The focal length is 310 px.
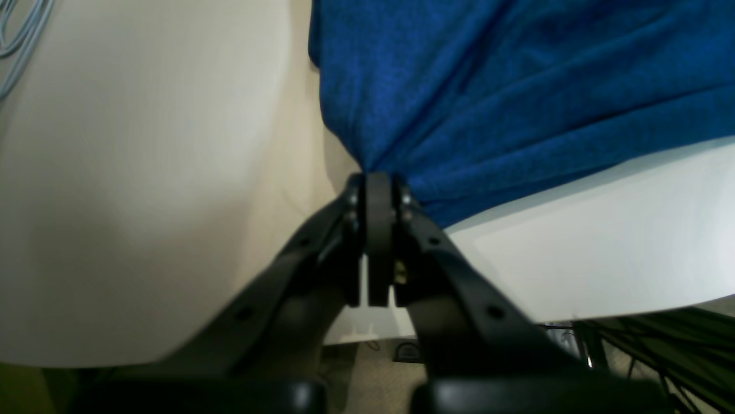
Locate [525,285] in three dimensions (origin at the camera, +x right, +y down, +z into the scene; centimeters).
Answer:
(7.4, 3.6, 15.1)

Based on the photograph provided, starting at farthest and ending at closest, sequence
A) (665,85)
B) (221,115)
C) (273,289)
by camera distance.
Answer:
1. (221,115)
2. (665,85)
3. (273,289)

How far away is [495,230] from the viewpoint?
0.157 meters

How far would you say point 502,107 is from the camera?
143 mm

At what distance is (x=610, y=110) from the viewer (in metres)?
0.137

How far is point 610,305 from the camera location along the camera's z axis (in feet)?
0.464

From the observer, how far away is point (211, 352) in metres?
0.053

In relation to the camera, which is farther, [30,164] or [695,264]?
[30,164]

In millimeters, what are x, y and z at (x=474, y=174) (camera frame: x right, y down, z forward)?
(45, -16, 139)

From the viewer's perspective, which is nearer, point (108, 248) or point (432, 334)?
point (432, 334)

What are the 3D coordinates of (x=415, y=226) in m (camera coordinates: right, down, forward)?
(0.012, 0.005, 0.091)

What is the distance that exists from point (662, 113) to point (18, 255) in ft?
1.424

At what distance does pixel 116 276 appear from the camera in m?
0.219

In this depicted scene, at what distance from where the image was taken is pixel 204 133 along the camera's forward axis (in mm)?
210

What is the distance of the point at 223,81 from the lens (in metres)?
0.210

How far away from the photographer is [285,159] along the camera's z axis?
0.192 metres

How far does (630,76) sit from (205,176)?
23.8 cm

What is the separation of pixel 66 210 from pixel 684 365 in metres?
0.513

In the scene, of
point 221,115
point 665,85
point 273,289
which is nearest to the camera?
point 273,289

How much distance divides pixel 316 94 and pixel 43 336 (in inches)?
10.84

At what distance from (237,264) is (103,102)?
0.176 m

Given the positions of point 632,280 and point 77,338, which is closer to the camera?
point 632,280

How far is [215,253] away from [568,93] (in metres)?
0.215
